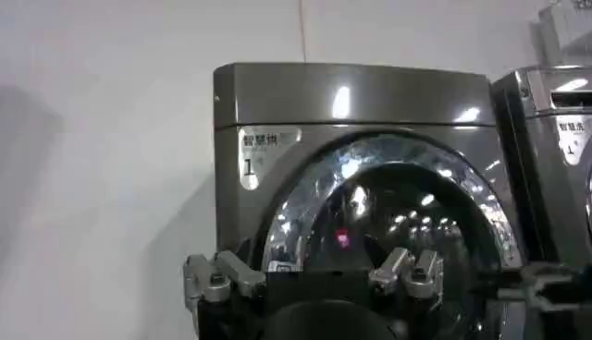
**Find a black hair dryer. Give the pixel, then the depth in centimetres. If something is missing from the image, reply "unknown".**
unknown

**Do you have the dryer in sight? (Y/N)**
Y

